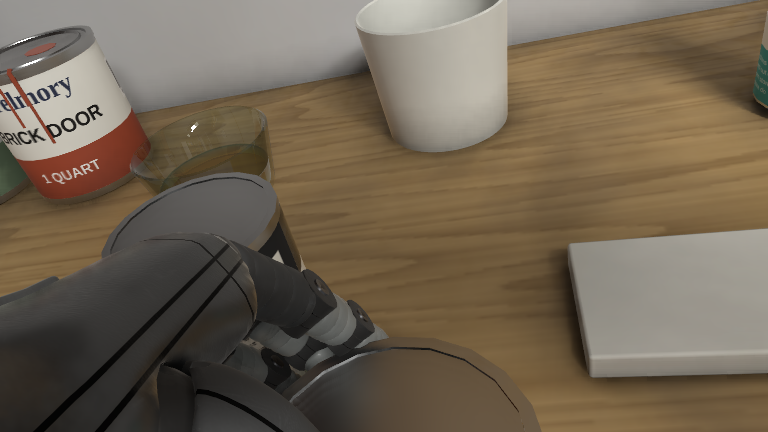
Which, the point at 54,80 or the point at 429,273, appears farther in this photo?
the point at 54,80

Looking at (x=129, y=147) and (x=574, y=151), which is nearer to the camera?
(x=574, y=151)

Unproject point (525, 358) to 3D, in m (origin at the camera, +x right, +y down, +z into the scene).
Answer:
(0.070, 0.071, 0.286)

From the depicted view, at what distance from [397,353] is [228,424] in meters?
0.10

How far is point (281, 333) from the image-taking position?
0.17m

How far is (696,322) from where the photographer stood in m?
0.26

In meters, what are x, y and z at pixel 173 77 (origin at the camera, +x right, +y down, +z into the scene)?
(-0.233, -0.153, 0.637)

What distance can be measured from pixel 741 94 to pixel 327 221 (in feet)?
1.06

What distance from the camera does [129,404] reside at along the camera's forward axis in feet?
0.21

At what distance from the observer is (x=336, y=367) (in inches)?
6.48

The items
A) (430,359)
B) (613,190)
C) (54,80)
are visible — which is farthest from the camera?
(54,80)

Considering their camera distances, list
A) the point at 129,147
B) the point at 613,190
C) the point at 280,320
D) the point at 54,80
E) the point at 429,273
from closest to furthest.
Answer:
the point at 280,320, the point at 429,273, the point at 613,190, the point at 54,80, the point at 129,147

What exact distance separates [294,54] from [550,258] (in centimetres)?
39.0

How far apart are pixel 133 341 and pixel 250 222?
16.4cm

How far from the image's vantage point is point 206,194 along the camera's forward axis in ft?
0.85

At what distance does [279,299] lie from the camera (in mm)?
132

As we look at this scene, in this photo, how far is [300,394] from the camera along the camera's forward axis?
0.16 m

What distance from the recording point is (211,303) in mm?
93

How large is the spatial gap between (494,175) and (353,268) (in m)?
0.13

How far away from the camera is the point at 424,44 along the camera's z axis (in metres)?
0.40

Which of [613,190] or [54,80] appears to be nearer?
[613,190]

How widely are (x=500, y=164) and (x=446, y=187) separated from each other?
0.148 ft

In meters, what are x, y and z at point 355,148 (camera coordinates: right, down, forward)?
(-0.024, -0.057, 0.490)
